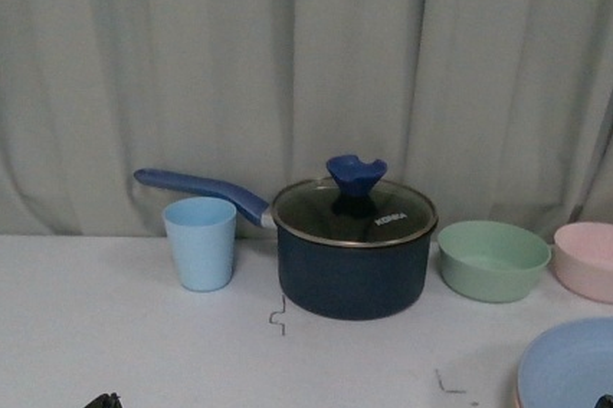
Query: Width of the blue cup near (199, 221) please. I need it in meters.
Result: 0.065
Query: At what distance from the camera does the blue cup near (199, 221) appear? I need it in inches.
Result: 24.8
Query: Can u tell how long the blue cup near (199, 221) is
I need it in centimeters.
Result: 10.3
